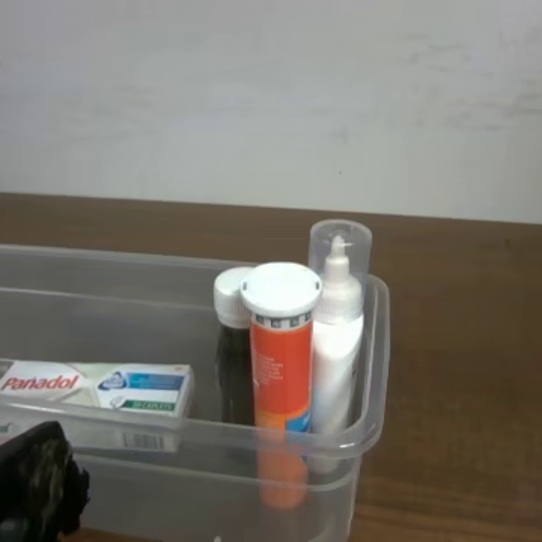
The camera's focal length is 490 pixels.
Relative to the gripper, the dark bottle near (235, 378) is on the left.
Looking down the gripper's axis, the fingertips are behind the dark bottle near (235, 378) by 13.8 centimetres.
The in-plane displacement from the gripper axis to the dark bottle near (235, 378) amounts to 3.6 centimetres to the left and 8.8 centimetres down.
